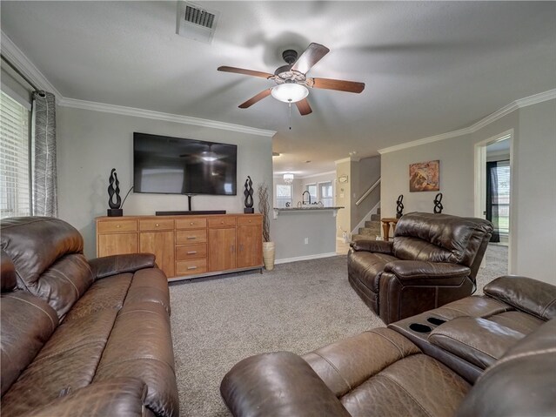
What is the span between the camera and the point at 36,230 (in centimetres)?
145

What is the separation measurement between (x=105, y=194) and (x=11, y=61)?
62.4 inches

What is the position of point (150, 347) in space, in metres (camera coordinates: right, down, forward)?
(-0.52, 0.57, 0.98)

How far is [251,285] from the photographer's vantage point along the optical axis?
3.23 metres

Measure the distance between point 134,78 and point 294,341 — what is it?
2976 millimetres

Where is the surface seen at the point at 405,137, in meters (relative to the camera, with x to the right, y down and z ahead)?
(2.52, -1.39, 4.72)

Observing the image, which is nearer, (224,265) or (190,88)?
(190,88)

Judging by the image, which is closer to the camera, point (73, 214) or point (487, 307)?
point (487, 307)

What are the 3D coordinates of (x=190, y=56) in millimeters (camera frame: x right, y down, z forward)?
(-773, -1354, 2128)

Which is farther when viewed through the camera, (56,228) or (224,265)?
(224,265)

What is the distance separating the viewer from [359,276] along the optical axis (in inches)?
103

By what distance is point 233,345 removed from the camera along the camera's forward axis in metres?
1.87

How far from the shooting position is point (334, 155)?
21.2ft

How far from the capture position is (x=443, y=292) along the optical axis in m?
2.07

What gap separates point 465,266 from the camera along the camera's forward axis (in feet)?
6.89

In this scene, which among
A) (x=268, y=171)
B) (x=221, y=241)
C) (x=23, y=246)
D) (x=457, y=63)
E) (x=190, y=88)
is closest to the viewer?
(x=23, y=246)

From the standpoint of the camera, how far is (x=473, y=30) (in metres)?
1.81

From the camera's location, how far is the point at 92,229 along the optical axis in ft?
10.4

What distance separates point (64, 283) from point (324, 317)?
2040mm

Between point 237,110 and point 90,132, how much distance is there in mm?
1945

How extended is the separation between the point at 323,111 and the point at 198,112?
1775 millimetres

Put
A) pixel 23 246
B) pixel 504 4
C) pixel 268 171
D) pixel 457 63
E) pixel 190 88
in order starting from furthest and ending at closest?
pixel 268 171
pixel 190 88
pixel 457 63
pixel 504 4
pixel 23 246

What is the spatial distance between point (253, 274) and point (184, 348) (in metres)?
1.94
